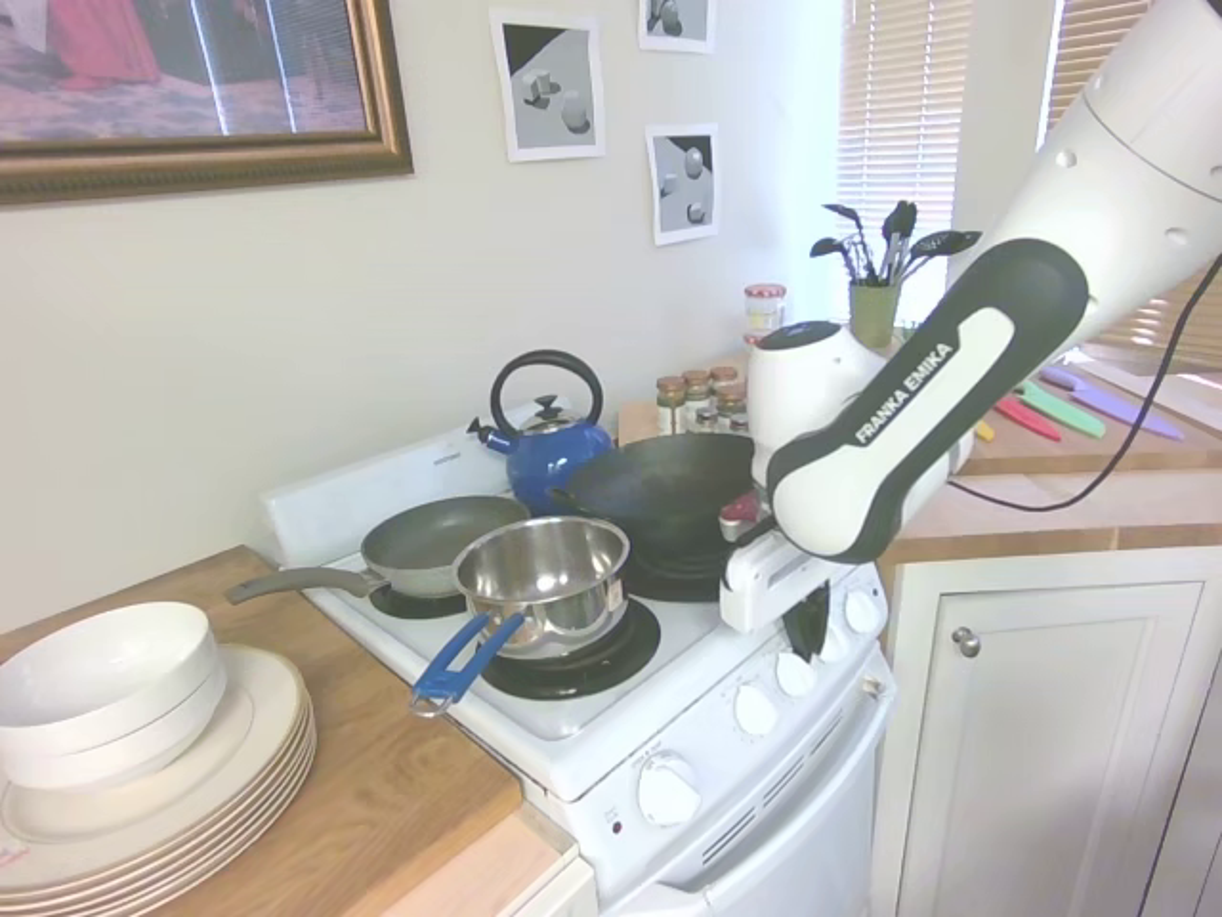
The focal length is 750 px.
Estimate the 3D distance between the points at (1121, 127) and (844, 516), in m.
0.255
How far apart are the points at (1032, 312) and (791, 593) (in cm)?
35.9
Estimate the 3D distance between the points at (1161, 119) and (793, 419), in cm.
30.4
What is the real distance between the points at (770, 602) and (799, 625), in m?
0.088
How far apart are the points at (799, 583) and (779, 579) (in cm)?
3.1
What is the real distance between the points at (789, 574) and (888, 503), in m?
0.209
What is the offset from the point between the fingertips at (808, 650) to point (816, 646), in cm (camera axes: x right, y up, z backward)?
0.4, 0.7, 1.3
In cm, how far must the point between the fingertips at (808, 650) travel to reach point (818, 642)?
1.9
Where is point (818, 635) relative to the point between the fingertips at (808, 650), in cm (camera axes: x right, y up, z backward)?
0.5, 2.0, 1.9
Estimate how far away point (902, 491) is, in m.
0.472
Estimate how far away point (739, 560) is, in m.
0.644
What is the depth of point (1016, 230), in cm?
39.7
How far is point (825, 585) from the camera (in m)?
0.731
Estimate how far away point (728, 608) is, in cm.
66.7
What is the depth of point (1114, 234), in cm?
37.4
